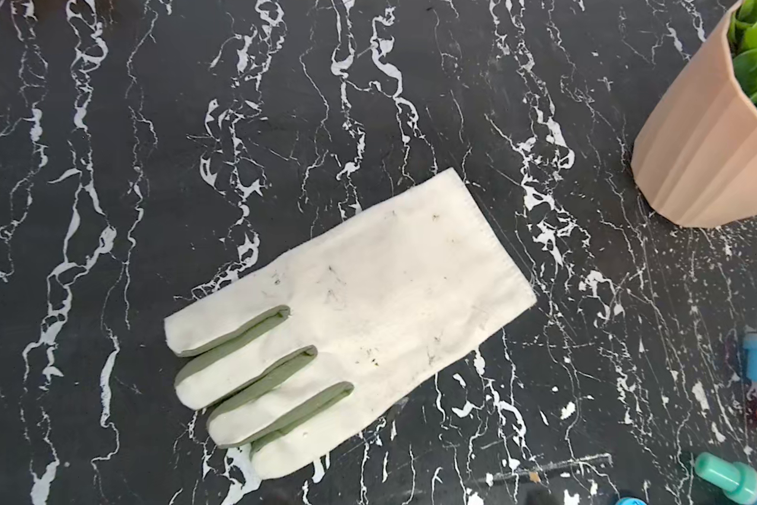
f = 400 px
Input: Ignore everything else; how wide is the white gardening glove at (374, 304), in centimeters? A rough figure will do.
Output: about 13 centimeters
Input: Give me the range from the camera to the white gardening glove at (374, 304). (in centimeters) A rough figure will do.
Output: about 30 centimeters
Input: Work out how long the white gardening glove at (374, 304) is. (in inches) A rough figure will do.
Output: about 9 inches
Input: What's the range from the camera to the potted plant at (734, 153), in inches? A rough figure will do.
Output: about 10 inches
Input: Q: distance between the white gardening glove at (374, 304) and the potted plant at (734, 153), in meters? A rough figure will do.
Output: about 0.26 meters
